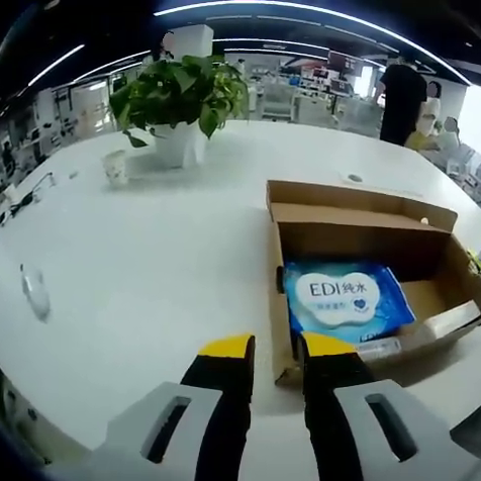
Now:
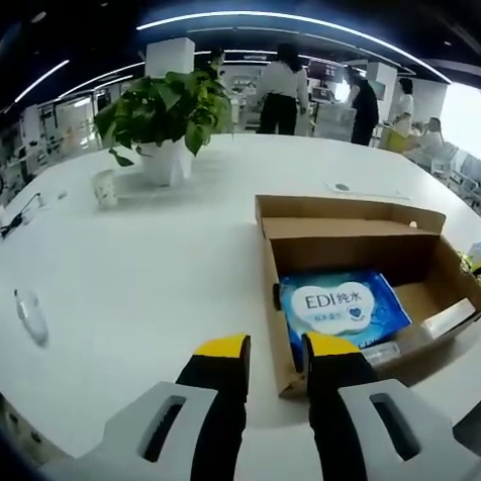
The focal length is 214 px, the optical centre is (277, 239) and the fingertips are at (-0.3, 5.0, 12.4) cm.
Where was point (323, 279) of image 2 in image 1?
[330, 267]
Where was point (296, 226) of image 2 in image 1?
[305, 212]
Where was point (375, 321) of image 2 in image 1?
[379, 315]
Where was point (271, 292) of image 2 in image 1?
[275, 275]
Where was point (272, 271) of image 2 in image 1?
[277, 255]
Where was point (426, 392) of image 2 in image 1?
[424, 394]
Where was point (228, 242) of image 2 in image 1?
[237, 225]
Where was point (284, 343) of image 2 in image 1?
[284, 329]
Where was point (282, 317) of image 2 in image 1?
[284, 302]
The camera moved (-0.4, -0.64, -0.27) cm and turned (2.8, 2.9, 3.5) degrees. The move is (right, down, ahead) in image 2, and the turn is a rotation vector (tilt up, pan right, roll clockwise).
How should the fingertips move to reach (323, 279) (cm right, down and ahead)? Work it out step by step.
Match in image 1: (330, 267)
Lens distortion: small
With the camera's turn undone = (330, 267) rotated by (-2.8, -2.9, -3.5) degrees = (321, 274)
Disparity in y = 274 - 279 = -5 px, too small to triangulate
Estimated depth: about 27.3 cm
Right of the camera: about 6.0 cm
Down from the camera: about 5.2 cm
Offset = (right, down, depth) - fingertips = (6.0, 5.2, 27.3) - (-0.3, 5.0, 12.4) = (6.3, 0.2, 14.9) cm
Between the fingers? no
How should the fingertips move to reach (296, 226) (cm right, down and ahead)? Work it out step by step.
Match in image 1: (305, 212)
Lens distortion: small
With the camera's turn undone = (305, 212) rotated by (-2.8, -2.9, -3.5) degrees = (293, 221)
Disparity in y = 221 - 226 = -5 px, too small to triangulate
Estimated depth: about 29.9 cm
Right of the camera = (x - centre x) * depth / focal length = (296 - 277) * 29.9 / 214 = 2.7 cm
Down from the camera = (y - centre y) * depth / focal length = (226 - 239) * 29.9 / 214 = -1.8 cm
Offset = (right, down, depth) - fingertips = (2.7, -1.8, 29.9) - (-0.3, 5.0, 12.4) = (3.0, -6.8, 17.5) cm
Between the fingers? no
